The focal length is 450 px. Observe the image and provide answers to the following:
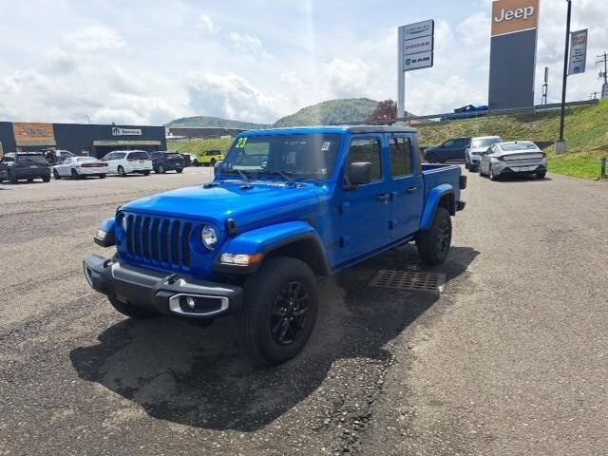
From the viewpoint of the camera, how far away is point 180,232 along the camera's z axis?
3418 millimetres

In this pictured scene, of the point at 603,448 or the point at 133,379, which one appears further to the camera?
the point at 133,379

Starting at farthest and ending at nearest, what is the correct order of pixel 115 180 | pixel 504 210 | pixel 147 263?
pixel 115 180, pixel 504 210, pixel 147 263

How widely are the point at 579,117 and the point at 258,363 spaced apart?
4053 centimetres

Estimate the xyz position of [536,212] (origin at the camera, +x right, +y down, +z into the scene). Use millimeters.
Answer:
(5161, -348, 10070)

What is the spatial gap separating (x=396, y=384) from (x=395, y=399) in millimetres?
200

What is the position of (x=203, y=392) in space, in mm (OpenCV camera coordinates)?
(-707, 1163, 3197)

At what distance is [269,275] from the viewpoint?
3.35m

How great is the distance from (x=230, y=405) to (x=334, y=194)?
204cm

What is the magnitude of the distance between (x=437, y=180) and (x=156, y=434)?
4.84 metres

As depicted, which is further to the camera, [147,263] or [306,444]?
[147,263]

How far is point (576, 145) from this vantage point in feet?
91.4

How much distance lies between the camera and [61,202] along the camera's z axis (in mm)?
13367

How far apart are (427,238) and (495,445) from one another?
3534 mm

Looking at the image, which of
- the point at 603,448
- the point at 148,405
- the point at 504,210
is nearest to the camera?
the point at 603,448

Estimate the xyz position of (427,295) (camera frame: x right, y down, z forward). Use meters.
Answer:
(1.36, 0.75, 5.03)

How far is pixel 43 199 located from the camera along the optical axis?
14234 mm

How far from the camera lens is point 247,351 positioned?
3336mm

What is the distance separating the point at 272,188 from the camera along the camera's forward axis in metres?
4.12

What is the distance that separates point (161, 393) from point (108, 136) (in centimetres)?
5472

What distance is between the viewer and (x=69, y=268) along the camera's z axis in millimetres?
6363

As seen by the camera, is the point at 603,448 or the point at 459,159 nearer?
the point at 603,448

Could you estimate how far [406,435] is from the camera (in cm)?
271
